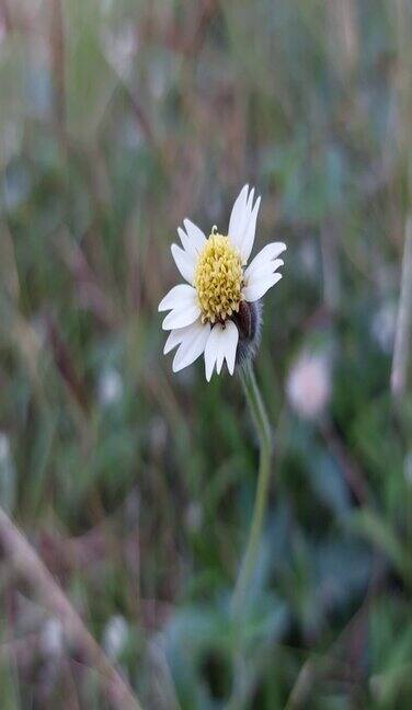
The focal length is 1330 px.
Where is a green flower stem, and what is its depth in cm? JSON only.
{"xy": [261, 487], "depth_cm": 11.4}
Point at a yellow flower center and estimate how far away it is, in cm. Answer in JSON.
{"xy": [218, 278], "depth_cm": 11.0}
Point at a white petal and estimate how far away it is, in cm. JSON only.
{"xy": [250, 232], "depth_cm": 10.7}
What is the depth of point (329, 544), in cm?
14.8
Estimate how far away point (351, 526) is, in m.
0.147
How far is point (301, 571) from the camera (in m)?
0.143
